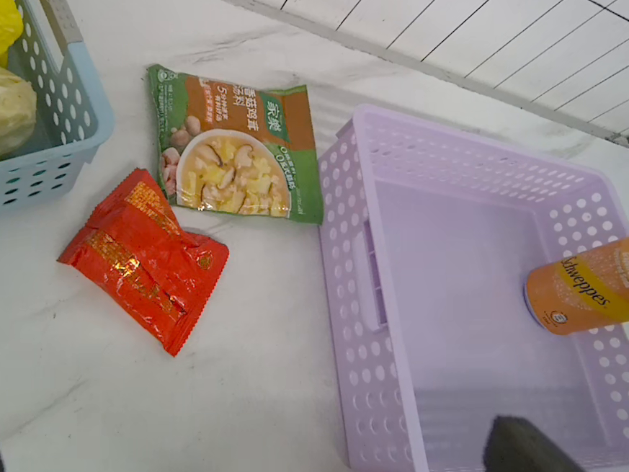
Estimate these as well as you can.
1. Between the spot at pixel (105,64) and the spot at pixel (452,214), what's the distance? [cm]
Around 37.0 cm, point to point.
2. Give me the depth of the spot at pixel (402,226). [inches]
19.4 in or so.
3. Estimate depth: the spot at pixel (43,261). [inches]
The camera is 11.4 in from the spot at pixel (43,261).
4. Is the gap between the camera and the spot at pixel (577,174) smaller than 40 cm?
no
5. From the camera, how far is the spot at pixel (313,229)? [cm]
Somewhere near 43.0 cm.
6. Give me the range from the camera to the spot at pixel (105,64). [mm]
About 361 mm from the camera.
